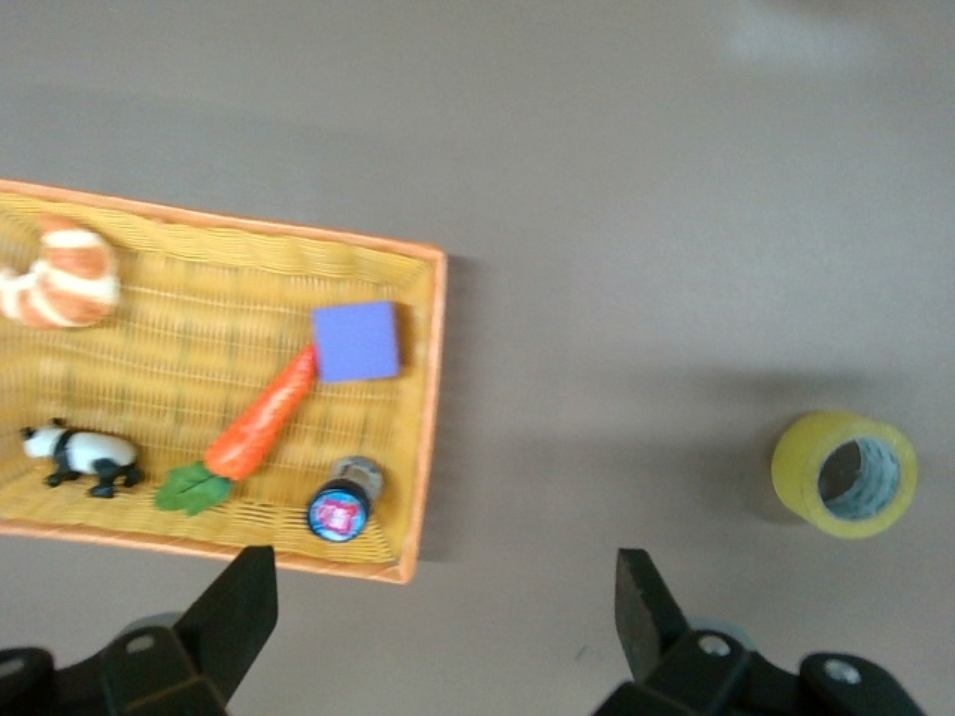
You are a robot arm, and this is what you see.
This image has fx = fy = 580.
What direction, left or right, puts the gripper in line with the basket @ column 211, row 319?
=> Left
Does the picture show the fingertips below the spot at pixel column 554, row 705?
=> No
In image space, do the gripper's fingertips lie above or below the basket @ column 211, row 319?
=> Below
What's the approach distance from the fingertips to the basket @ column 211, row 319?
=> 360 millimeters
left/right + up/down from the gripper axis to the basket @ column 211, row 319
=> 234 millimeters to the left, then 71 millimeters up
